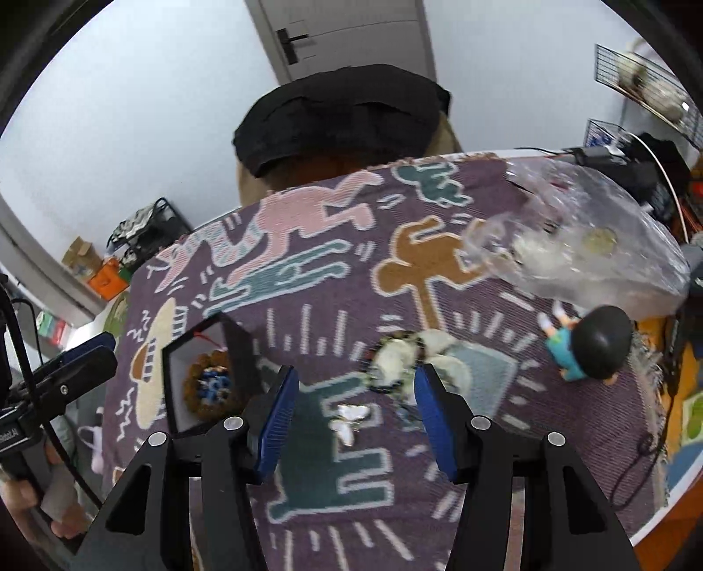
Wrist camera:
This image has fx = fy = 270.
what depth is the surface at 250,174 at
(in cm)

Around 53.0 cm.

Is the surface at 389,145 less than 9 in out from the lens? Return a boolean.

false

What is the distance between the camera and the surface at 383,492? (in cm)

About 19.2 cm.

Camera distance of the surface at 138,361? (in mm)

Estimated at 341 mm.

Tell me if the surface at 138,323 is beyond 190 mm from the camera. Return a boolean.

true

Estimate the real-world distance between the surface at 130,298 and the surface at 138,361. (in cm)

Estimated: 17.8 cm.

